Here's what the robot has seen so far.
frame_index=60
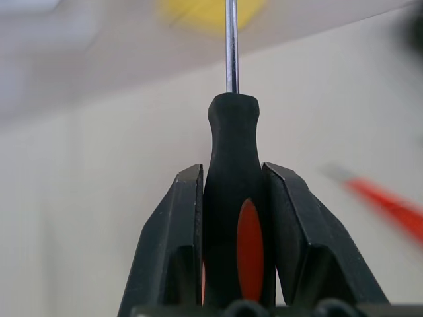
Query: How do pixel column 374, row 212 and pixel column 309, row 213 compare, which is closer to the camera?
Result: pixel column 309, row 213
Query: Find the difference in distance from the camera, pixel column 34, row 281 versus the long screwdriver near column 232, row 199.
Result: approx. 6.5 centimeters
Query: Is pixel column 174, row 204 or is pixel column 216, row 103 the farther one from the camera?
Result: pixel column 216, row 103
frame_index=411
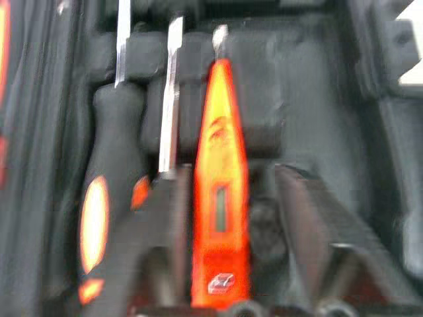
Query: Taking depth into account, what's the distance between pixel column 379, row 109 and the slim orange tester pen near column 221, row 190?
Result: approx. 6.8 centimeters
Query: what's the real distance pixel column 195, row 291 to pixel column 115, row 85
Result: approx. 8.7 centimeters
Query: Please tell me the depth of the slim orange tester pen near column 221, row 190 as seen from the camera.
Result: approx. 9.3 centimeters
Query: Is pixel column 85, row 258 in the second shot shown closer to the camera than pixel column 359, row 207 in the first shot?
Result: yes
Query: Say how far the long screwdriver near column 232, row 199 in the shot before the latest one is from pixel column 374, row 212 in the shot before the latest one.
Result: approx. 12.4 centimeters
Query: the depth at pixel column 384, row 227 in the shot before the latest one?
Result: approx. 15.1 centimeters
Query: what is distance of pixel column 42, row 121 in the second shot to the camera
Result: approx. 10.3 centimeters
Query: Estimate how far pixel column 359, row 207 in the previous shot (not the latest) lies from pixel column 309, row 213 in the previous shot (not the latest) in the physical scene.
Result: approx. 11.7 centimeters
